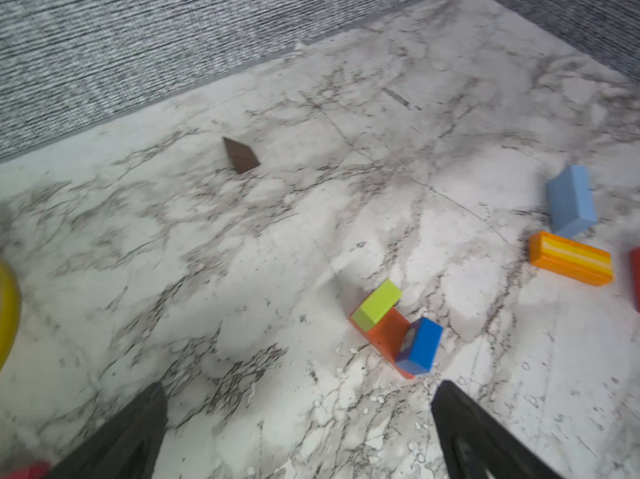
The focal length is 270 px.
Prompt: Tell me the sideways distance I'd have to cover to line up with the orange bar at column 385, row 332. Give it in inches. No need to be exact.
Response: right: 3 in

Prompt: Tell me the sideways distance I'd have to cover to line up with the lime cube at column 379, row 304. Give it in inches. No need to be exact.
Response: right: 2 in

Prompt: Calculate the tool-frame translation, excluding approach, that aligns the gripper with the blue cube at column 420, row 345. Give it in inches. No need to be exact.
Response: right: 3 in; down: 2 in

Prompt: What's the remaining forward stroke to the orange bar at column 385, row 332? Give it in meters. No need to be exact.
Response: around 0.09 m

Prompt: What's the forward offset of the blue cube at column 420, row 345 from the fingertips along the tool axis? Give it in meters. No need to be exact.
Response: around 0.07 m

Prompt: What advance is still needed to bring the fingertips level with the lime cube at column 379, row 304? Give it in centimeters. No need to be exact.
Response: around 9 cm

